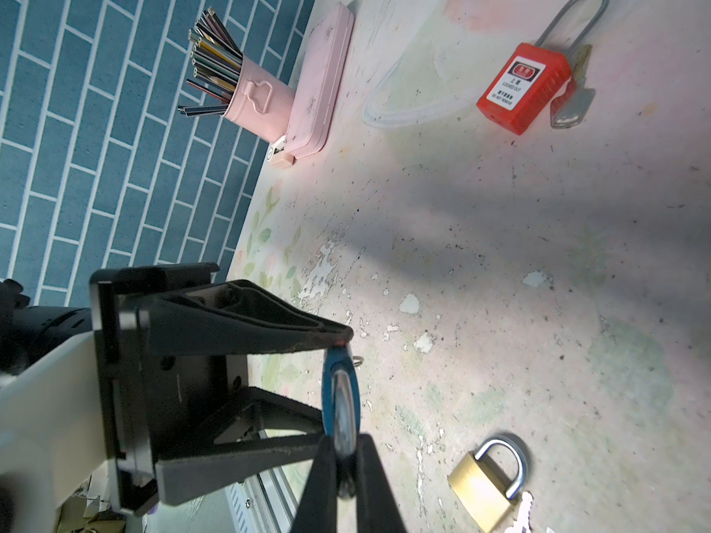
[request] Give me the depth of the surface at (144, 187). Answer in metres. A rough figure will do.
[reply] 0.58 metres
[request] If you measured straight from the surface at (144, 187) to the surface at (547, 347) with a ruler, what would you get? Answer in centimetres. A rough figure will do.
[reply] 68 centimetres
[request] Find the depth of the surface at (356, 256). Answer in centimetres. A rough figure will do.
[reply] 34 centimetres
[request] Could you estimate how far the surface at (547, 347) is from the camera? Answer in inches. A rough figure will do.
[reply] 7 inches
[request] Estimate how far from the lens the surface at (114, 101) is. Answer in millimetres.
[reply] 517 millimetres
